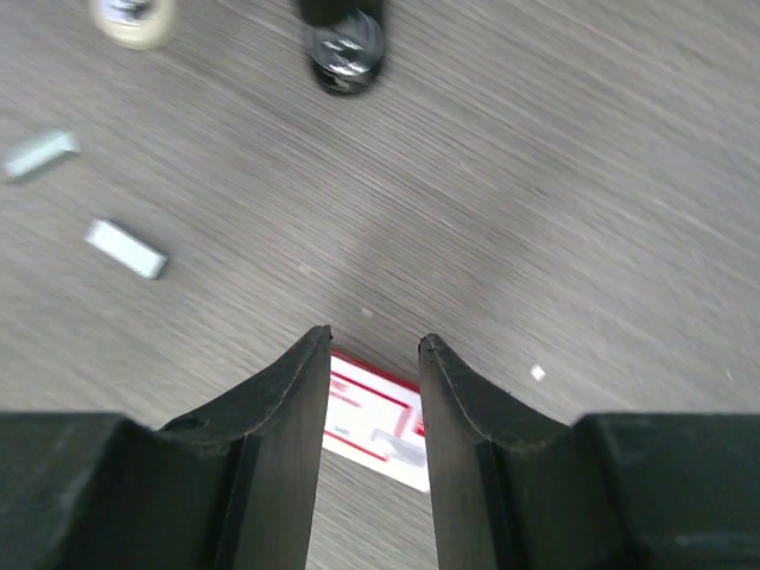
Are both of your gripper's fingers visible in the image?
Yes, both dark fingers are visible at the bottom of the image.
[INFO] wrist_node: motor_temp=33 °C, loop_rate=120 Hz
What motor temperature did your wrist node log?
33 °C
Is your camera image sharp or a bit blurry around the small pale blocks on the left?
It is a bit blurry there, with soft edges on the blocks.
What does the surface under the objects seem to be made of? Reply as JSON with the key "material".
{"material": "wood or wood-look laminate"}
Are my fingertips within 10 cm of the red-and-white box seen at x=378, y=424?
yes
